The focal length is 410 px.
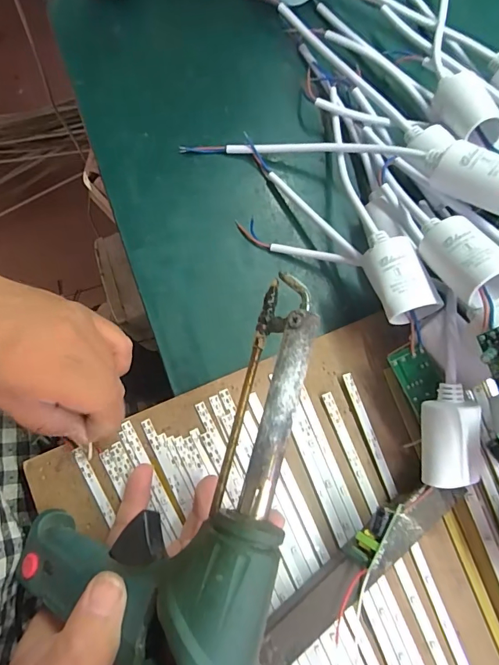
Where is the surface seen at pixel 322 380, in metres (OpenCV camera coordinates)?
(0.045, 0.031, 0.266)

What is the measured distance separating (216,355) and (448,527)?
0.175 meters

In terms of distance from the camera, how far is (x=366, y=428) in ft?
0.850

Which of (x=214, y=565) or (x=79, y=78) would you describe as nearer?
(x=214, y=565)

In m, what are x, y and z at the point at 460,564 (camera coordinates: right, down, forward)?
(0.124, 0.139, 0.247)

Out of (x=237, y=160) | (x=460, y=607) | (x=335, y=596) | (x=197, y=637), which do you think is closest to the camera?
(x=197, y=637)

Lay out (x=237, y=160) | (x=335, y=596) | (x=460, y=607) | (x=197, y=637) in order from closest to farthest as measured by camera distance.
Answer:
(x=197, y=637) → (x=335, y=596) → (x=460, y=607) → (x=237, y=160)

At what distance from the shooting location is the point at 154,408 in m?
0.251

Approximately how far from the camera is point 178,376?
26.2 cm

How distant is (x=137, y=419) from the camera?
0.812 ft

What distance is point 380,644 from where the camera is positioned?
231mm

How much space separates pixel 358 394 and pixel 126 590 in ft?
0.561

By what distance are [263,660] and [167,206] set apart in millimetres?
281

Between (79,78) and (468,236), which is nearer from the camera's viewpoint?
(468,236)

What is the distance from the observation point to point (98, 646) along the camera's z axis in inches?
5.65

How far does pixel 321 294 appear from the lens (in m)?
0.287

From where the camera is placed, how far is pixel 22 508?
0.257 meters

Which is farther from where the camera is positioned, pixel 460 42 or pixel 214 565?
pixel 460 42

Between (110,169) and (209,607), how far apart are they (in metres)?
0.276

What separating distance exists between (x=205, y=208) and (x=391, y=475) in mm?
213

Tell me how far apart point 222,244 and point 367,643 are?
0.847 feet

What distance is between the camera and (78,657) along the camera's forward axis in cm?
14.0

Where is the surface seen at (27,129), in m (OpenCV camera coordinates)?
(-0.552, -0.497, 1.014)
